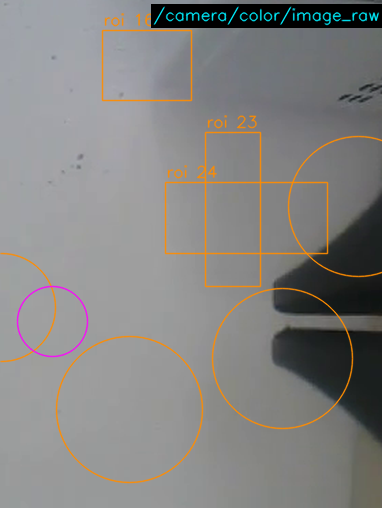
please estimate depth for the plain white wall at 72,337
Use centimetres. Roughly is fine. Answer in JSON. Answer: {"estimate_cm": 62}
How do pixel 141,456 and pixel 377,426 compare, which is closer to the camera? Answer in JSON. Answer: {"estimate": "pixel 377,426"}
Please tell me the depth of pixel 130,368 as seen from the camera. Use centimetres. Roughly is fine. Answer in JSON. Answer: {"estimate_cm": 63}
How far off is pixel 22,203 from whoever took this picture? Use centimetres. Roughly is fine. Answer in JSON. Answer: {"estimate_cm": 61}
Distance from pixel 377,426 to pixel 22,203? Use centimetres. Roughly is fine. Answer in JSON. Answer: {"estimate_cm": 56}
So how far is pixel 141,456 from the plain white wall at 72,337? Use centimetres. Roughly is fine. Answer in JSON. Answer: {"estimate_cm": 14}
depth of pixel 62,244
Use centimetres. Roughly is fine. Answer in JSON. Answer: {"estimate_cm": 62}
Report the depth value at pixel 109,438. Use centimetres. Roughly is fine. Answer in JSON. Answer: {"estimate_cm": 63}
